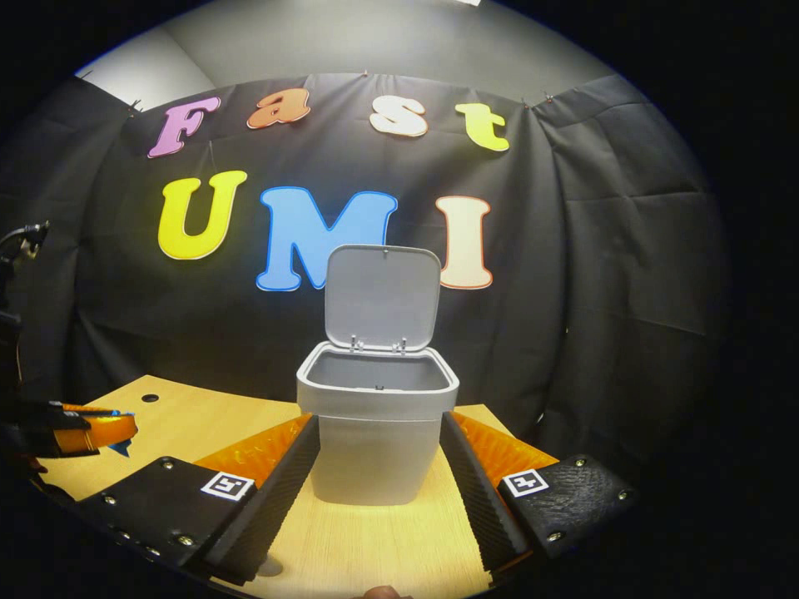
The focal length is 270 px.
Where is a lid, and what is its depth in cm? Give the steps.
Location: (381, 288)
Edge pixels: (325, 293), (437, 302)
Size in the image = sqrt((437 - 325)^2 + (302 - 293)^2) = 112 px
True size ≈ 19.3 cm
Depth = focal length * true size / size in the image = 270 * 19.3 / 112 = 46.5 cm
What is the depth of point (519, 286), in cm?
70.9
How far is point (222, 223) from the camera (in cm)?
58.8
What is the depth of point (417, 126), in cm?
63.5
